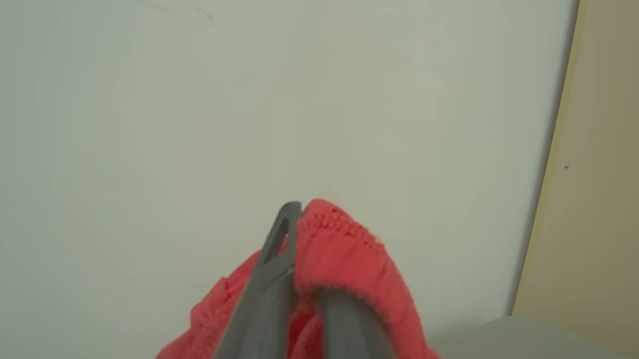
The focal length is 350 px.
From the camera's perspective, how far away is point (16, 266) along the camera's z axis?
0.357m

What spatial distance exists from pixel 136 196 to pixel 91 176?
5.1 centimetres

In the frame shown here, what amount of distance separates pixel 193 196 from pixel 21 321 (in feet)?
0.776

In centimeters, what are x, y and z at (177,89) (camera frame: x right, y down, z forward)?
(-16.5, -10.3, 40.3)

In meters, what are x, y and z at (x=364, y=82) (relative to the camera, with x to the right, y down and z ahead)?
(0.063, -0.137, 0.501)

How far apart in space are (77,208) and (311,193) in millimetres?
285

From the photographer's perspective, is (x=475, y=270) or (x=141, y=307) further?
(x=475, y=270)

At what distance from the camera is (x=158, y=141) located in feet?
1.329

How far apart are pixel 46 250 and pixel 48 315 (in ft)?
0.267

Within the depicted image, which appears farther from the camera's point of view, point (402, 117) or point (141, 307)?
point (402, 117)

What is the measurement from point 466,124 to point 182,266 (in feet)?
1.635

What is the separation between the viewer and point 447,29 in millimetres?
548

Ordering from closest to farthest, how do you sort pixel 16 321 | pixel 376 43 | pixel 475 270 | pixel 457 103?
pixel 16 321 < pixel 376 43 < pixel 457 103 < pixel 475 270

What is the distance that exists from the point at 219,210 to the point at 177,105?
0.460ft

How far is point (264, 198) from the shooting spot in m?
0.473

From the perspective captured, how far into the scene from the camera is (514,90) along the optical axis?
0.650 metres

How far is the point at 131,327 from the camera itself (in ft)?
1.408

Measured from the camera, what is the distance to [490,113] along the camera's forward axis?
0.617 metres

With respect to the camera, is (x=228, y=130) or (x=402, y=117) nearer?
(x=228, y=130)

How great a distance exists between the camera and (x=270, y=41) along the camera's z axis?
17.32 inches

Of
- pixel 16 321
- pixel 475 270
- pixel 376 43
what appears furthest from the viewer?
pixel 475 270

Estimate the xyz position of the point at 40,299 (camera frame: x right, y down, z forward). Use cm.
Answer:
(-31.9, 13.7, 37.4)

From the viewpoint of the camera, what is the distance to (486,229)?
26.37 inches
